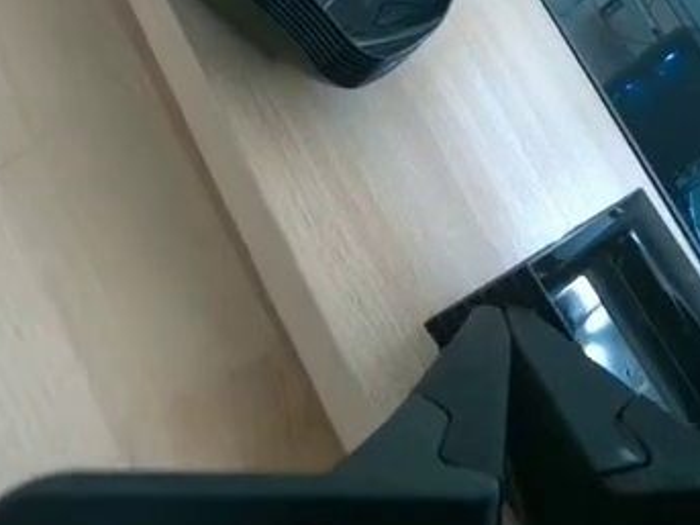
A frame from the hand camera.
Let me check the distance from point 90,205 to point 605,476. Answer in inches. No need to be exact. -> 6
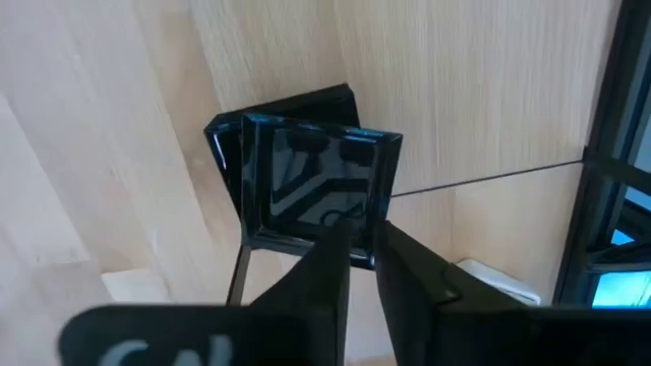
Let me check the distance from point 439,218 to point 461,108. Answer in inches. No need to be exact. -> 3
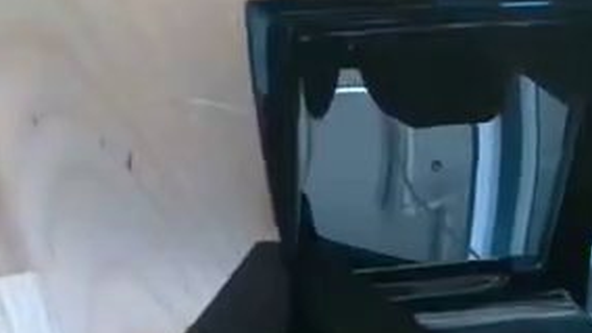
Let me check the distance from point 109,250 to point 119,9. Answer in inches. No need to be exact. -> 2
